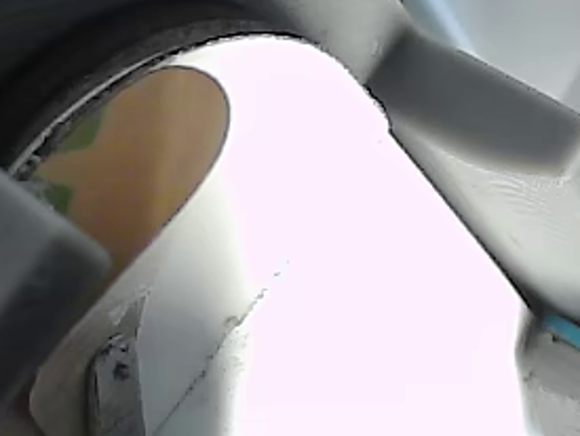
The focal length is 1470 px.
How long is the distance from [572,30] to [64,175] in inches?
10.25

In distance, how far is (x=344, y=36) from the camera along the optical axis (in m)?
0.126

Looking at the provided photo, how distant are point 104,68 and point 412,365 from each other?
60mm

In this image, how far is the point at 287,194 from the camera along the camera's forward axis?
0.120 meters

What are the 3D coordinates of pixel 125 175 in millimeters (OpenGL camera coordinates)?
(-12, 3, -103)

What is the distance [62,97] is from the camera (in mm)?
100

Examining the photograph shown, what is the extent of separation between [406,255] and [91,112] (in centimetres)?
4.8

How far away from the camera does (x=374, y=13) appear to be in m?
0.127

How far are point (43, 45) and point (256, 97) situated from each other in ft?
0.057

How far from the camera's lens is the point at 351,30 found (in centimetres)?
12.6

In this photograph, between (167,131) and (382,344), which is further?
(382,344)

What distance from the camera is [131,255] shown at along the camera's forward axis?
109 millimetres

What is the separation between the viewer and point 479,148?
12.5cm

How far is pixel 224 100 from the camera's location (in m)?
0.108

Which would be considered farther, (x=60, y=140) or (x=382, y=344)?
(x=382, y=344)

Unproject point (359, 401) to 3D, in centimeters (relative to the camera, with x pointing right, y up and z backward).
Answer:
(0.7, -1.8, -14.5)

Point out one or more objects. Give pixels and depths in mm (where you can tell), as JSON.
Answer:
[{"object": "protective film", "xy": [192, 321]}, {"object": "tape", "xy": [138, 165], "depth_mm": 104}]
